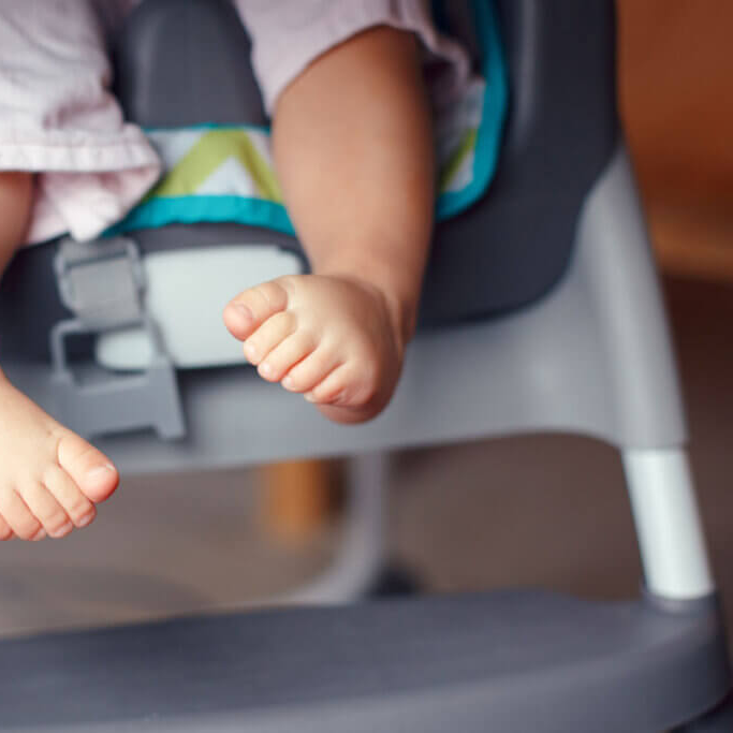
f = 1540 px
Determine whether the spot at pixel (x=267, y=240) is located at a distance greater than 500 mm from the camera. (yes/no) Yes.
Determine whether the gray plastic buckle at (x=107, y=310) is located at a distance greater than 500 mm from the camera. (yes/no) Yes.
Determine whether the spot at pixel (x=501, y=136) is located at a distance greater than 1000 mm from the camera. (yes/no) No.
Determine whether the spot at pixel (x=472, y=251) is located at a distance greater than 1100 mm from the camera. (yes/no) No.
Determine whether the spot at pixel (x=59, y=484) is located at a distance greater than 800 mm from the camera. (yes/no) No.
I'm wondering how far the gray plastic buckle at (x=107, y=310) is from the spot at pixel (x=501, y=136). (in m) Estimated: 0.189 m.
